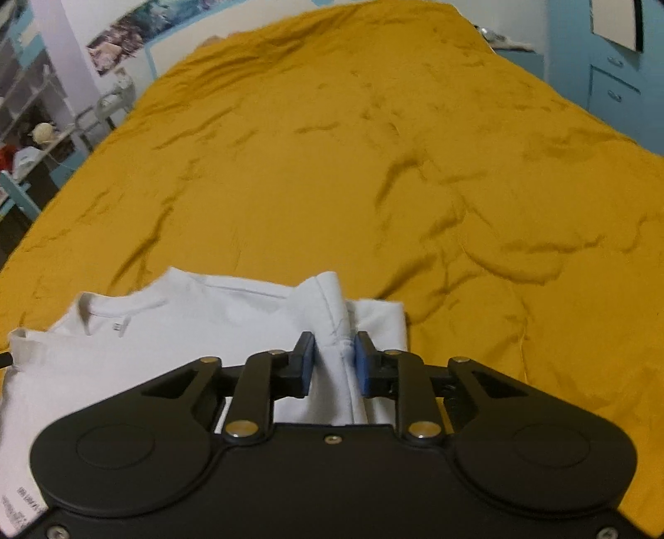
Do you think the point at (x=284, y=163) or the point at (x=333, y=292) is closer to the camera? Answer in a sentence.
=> The point at (x=333, y=292) is nearer the lens.
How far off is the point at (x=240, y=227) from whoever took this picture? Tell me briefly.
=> Approximately 11.5 inches.
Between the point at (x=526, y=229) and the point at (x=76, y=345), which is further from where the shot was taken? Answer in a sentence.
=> The point at (x=76, y=345) sits farther back.
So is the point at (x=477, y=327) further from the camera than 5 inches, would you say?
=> Yes.
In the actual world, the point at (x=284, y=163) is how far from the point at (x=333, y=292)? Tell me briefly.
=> About 10.1 inches apart.
